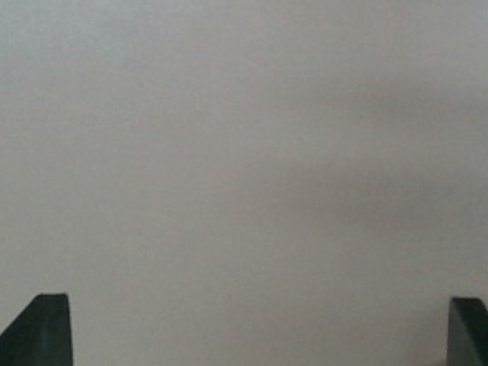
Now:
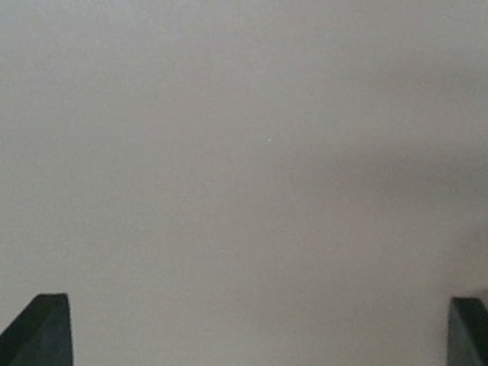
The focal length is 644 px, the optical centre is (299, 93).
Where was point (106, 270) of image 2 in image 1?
[79, 334]
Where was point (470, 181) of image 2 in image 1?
[440, 255]
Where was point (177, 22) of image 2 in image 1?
[165, 91]
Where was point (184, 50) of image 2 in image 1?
[170, 119]
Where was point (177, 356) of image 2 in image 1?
out of view
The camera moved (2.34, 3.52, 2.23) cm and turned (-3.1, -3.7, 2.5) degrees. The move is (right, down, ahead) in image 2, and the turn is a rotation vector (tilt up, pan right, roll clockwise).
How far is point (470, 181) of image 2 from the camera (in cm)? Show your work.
Same point in image 1: (440, 255)
Lens distortion: small
Corrected for the turn = (440, 255) rotated by (3.1, 3.7, -2.5) degrees = (489, 214)
Disparity in y = 214 - 181 = 33 px
Pixels from centre = 214 - 93 = 121 px
Depth = (focal length · move down - pixels from centre · move ahead) / disparity = (644 · 3.52 - 121 · 2.23) / 33 = (2266.88 - 269.83) / 33 = 1997.05 / 33 = 60.5 cm
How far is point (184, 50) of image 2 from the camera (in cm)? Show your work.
Same point in image 1: (170, 119)
Lens distortion: small
Corrected for the turn = (170, 119) rotated by (3.1, 3.7, -2.5) degrees = (213, 89)
Disparity in y = 89 - 50 = 39 px
Pixels from centre = 89 - 93 = -4 px
Depth = (focal length · move down - pixels from centre · move ahead) / disparity = (644 · 3.52 - (-4) · 2.23) / 39 = (2266.88 - (-8.92)) / 39 = 2275.8 / 39 = 58.4 cm
